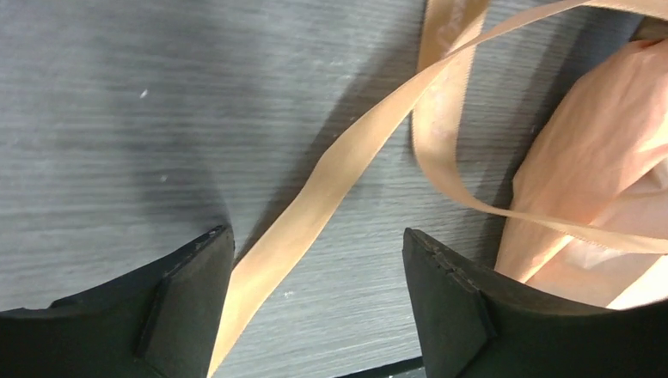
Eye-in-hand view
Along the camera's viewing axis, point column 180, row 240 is 14.2 cm out.
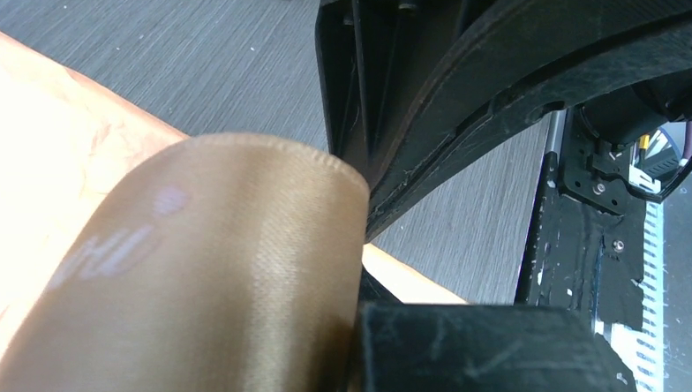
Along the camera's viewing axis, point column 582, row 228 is 35.1 cm out.
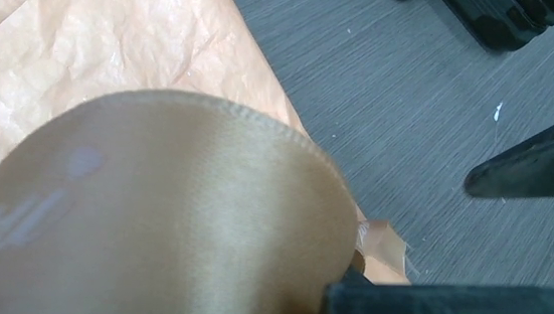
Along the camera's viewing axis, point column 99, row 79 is 20.5 cm out.
